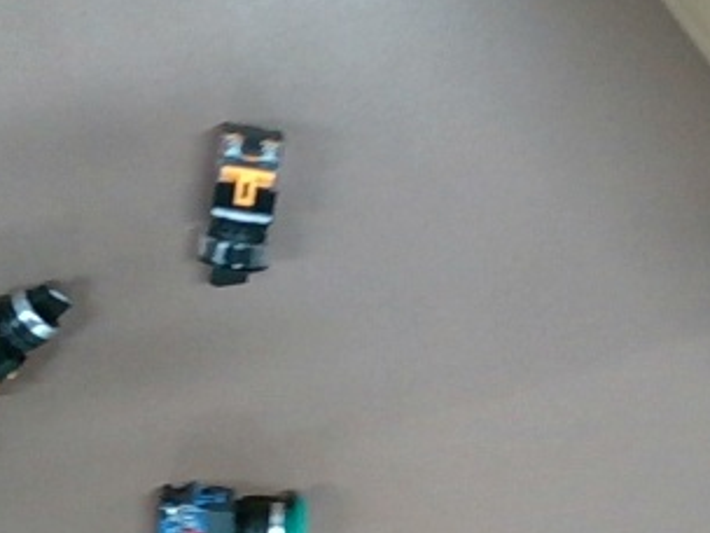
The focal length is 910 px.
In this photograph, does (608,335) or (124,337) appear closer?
(124,337)

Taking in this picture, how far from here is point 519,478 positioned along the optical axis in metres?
0.507

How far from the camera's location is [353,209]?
45.9 centimetres

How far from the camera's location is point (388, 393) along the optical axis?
1.590 feet

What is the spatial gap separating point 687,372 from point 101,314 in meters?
0.316

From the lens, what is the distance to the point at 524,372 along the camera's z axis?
1.612 feet

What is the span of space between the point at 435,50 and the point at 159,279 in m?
0.177

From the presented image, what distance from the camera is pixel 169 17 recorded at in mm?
426

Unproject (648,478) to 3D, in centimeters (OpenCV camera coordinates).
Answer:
(16.5, 12.0, 51.6)

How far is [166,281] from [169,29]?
0.123 meters

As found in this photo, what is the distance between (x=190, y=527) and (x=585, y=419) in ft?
0.728

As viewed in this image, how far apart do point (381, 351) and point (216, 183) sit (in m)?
0.124

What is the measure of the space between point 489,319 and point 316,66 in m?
0.158

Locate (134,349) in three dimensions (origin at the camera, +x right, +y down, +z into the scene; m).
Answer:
(-0.115, 0.043, 0.462)

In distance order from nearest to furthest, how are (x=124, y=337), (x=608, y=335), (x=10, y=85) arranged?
(x=10, y=85)
(x=124, y=337)
(x=608, y=335)

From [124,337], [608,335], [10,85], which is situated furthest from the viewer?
[608,335]

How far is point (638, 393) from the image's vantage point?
19.78 inches

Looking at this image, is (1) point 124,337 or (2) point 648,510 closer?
(1) point 124,337

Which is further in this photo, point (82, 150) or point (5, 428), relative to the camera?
point (5, 428)

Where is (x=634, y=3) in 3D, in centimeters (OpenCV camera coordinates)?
(13.4, -12.6, 45.1)

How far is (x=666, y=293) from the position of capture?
0.490m

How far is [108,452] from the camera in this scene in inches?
18.66

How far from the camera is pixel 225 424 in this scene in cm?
47.8
